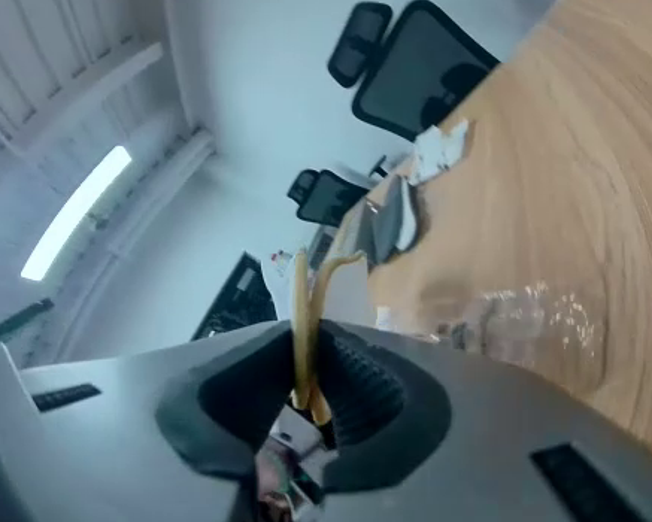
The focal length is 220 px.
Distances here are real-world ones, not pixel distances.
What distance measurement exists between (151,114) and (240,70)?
1.356 m

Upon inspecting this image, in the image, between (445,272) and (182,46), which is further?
(182,46)

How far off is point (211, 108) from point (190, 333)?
258.5cm

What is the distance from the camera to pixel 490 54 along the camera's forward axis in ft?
1.558

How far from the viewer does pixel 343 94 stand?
4.120ft

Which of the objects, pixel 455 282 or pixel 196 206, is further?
pixel 196 206

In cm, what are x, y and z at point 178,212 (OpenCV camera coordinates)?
(-196.9, -58.5, 260.4)

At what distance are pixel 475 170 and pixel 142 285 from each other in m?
3.271

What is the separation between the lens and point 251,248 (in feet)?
9.416

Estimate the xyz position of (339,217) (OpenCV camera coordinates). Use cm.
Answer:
(10.8, -34.2, 175.2)

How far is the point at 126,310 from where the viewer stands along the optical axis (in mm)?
2241

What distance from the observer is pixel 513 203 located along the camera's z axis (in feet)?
0.744

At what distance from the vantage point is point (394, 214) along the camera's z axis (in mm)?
485

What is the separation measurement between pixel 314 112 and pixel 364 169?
26.14 inches

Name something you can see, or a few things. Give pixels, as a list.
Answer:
- slippers (305,313)

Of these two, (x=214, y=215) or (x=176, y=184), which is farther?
(x=214, y=215)

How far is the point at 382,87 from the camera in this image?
71.9 cm

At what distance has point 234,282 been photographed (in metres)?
2.813
